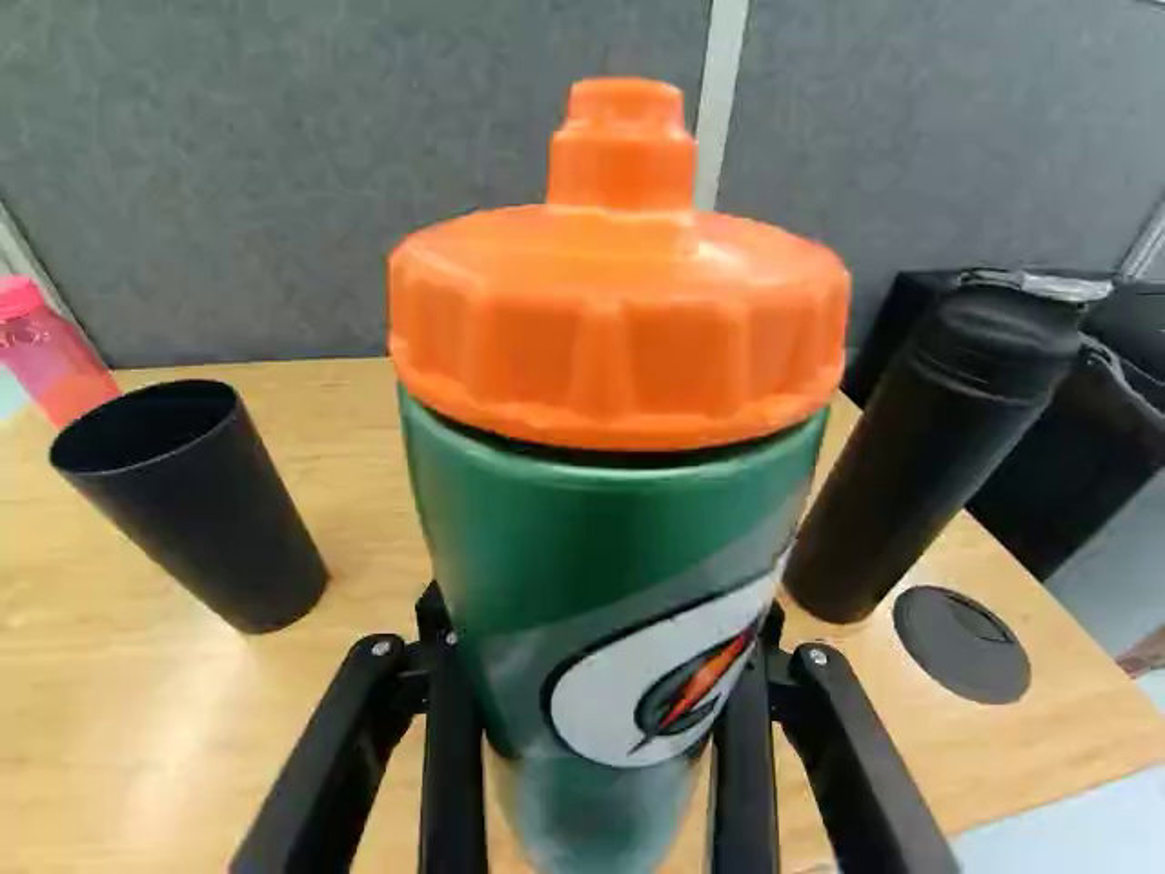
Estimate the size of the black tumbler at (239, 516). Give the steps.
Real size ~ 17.4 cm
Edges: (112, 400), (322, 591)
Size in the image = sqrt((322 - 112)**2 + (591 - 400)**2) = 284 px
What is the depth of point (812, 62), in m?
0.512
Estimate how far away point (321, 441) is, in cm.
48.3
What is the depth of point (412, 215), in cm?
55.2
